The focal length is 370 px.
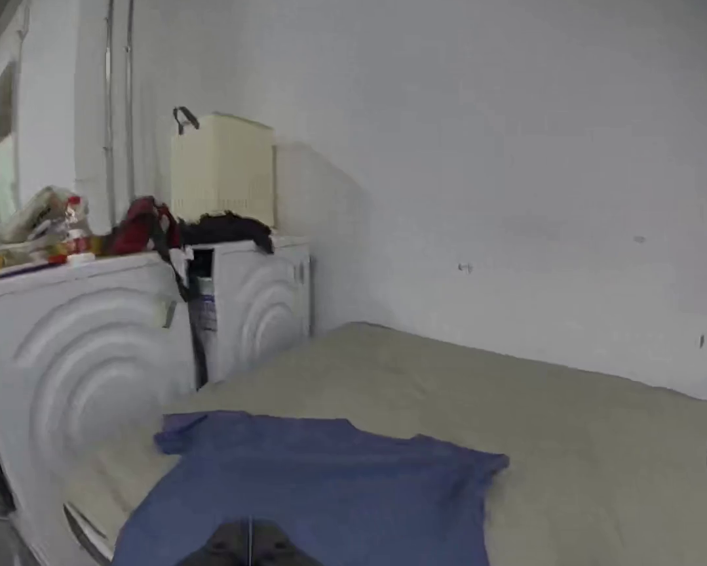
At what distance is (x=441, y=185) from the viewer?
134.2cm

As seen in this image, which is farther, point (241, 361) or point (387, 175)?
point (387, 175)

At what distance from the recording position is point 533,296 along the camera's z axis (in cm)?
126.8

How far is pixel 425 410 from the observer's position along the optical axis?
761 mm

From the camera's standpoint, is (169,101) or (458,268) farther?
(169,101)

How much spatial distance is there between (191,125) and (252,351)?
874 mm

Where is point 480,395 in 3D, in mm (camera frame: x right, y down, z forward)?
(319, 255, 859)

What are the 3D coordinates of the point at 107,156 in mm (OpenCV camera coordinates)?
(-1170, -714, 1550)

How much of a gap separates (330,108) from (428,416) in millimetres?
1218

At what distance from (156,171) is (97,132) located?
544 millimetres

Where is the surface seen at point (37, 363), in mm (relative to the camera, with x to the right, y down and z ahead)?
(-609, 129, 529)

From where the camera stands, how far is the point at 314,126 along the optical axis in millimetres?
1463

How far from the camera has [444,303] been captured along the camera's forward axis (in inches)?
54.26

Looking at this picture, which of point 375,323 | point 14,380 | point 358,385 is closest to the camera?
point 14,380

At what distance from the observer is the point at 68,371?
588 millimetres

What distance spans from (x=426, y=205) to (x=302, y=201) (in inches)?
19.45

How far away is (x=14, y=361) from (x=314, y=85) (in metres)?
1.436

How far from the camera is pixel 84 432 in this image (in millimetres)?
600

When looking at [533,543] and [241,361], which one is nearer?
[533,543]

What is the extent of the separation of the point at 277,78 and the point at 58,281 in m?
1.287

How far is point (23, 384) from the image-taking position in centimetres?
49.6

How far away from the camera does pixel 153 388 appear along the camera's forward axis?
777mm

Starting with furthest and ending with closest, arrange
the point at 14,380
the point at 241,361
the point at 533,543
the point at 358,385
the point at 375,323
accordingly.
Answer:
1. the point at 375,323
2. the point at 241,361
3. the point at 358,385
4. the point at 14,380
5. the point at 533,543
